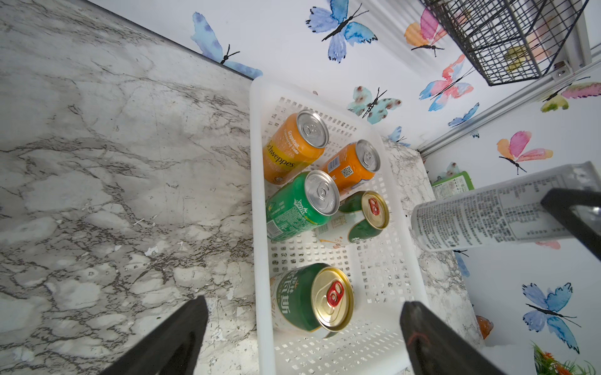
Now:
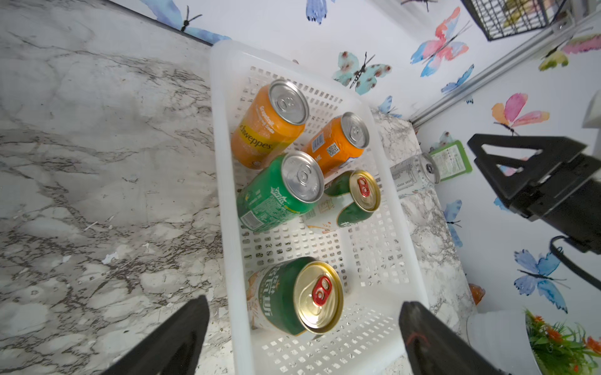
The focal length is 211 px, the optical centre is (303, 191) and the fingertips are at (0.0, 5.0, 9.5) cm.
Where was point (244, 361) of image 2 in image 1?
[267, 355]
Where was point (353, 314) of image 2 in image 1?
[359, 328]
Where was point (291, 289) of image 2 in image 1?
[309, 289]
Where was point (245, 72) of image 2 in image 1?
[275, 101]
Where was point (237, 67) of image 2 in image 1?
[269, 97]
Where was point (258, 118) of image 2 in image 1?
[286, 140]
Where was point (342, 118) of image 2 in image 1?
[357, 144]
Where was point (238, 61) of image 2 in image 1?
[271, 92]
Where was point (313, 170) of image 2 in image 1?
[331, 188]
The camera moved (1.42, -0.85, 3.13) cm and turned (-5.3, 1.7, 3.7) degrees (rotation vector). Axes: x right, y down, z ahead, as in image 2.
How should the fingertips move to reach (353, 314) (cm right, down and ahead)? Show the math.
In image 1: (359, 328)
Lens distortion: small
With the camera's turn undone = (359, 328) rotated by (5.3, -1.7, -3.7) degrees = (357, 297)
Parallax in y = 297 - 314 = -17 px
Pixels from centre = 297 - 191 = 106 px
Depth = (focal length × move down - pixels from centre × move ahead) / parallax = (211 × (-0.85) - 106 × 3.13) / (-17) = (-179.35 - 331.78) / (-17) = -511.13 / (-17) = 30.1 cm
Right of the camera ≈ 7.1 cm
Down from the camera ≈ 16.5 cm
Offset = (right, down, depth) - fingertips = (7.1, 16.5, 30.1) - (0.0, 5.0, 9.5) = (7.1, 11.5, 20.6) cm
Between the fingers? no
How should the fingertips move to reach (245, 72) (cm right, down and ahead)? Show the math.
In image 1: (275, 101)
Lens distortion: small, but non-square pixels can throw off triangulation
Estimated depth ≈ 25.9 cm
Right of the camera ≈ -7.1 cm
Down from the camera ≈ -13.7 cm
Offset = (right, down, depth) - fingertips = (-7.1, -13.7, 25.9) - (0.0, 5.0, 9.5) = (-7.1, -18.7, 16.4) cm
Between the fingers? no
